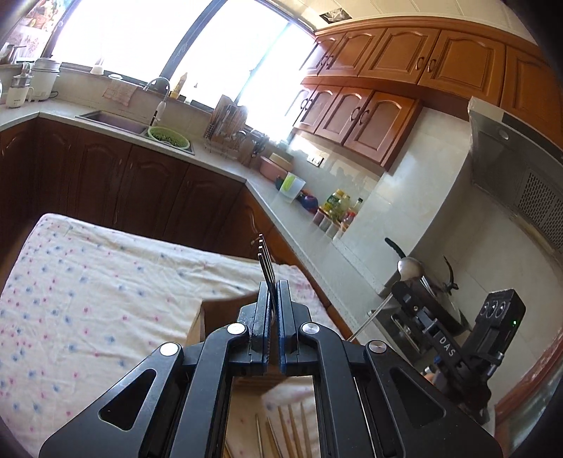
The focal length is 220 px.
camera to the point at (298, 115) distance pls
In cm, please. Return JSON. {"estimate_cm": 152.4}
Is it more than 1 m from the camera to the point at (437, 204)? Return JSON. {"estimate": false}
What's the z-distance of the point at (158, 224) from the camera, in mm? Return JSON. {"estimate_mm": 1226}
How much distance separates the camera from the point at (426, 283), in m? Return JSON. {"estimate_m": 0.549}
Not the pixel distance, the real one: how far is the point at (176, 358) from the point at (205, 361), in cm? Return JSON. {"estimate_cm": 1.0}
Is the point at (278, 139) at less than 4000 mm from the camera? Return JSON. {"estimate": true}
